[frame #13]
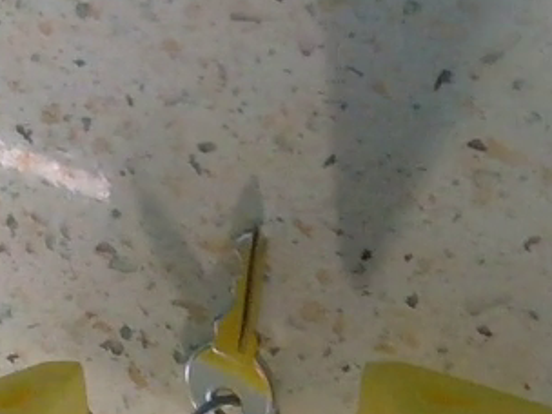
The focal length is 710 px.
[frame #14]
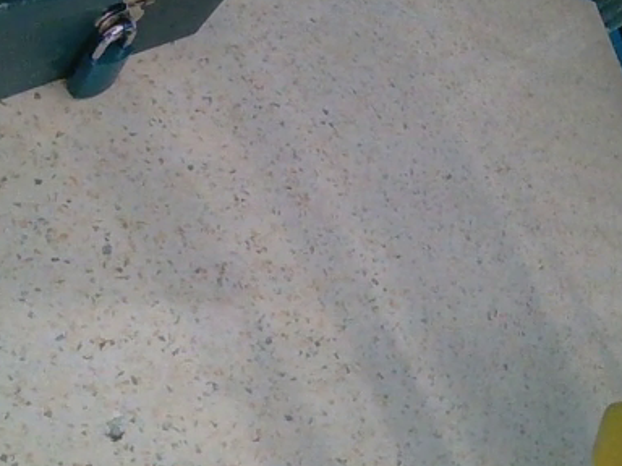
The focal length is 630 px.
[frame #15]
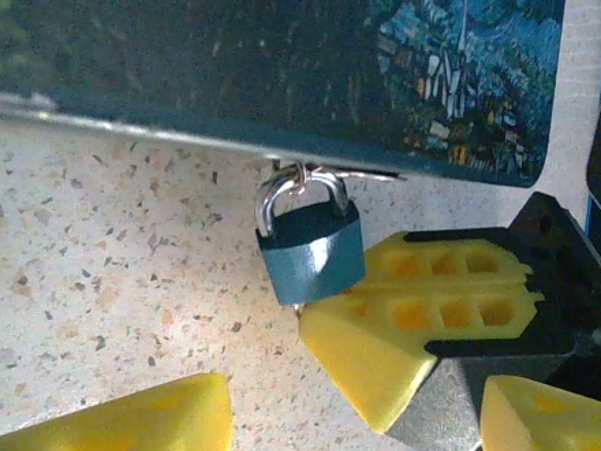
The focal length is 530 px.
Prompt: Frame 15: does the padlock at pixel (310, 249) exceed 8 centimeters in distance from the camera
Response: Yes.

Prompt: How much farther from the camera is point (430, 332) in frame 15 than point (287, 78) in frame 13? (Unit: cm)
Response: 5.1 centimeters.

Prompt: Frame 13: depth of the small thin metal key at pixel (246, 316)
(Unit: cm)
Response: Approx. 10.0 centimeters.

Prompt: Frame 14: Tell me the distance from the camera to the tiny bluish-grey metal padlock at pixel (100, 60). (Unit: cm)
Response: Approx. 25.7 centimeters.

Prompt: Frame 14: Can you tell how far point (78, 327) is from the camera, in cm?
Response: Approx. 24.0 centimeters.

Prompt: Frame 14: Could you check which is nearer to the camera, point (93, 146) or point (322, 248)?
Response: Point (93, 146).

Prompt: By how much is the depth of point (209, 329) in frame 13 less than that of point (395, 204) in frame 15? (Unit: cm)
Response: 13.5 centimeters.

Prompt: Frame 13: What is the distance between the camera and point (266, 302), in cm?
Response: Approx. 9.9 centimeters.

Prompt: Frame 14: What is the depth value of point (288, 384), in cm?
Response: Approx. 29.4 centimeters.

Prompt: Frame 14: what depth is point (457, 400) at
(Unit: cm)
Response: Approx. 36.3 centimeters.

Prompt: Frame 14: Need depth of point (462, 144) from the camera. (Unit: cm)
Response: Approx. 46.3 centimeters.

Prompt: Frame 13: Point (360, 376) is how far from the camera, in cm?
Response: Approx. 10.1 centimeters.

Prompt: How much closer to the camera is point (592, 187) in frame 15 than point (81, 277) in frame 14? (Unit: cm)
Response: 9.5 centimeters.

